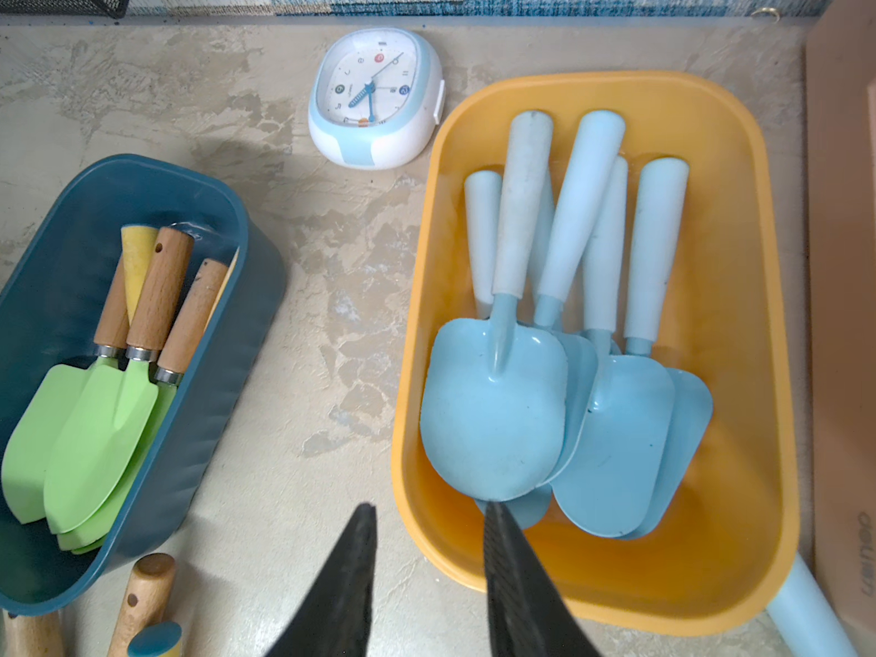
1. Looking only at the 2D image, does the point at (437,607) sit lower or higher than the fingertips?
Lower.
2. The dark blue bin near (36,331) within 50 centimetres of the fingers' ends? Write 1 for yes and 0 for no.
1
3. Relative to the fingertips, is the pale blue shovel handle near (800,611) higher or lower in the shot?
Lower.
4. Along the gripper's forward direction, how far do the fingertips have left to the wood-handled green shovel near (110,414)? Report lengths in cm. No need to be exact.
About 14 centimetres.
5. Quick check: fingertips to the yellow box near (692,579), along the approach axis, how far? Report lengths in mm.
About 38 millimetres.
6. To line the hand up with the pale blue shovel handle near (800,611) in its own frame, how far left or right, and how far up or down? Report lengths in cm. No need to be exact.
Right: 17 centimetres, down: 10 centimetres.
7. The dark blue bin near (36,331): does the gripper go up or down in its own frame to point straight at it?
Down.
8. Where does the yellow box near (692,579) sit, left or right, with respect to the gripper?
Right.
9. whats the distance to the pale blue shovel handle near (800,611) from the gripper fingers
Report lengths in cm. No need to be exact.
About 20 centimetres.
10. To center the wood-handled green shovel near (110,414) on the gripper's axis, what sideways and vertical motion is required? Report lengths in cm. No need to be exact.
Left: 22 centimetres, down: 8 centimetres.
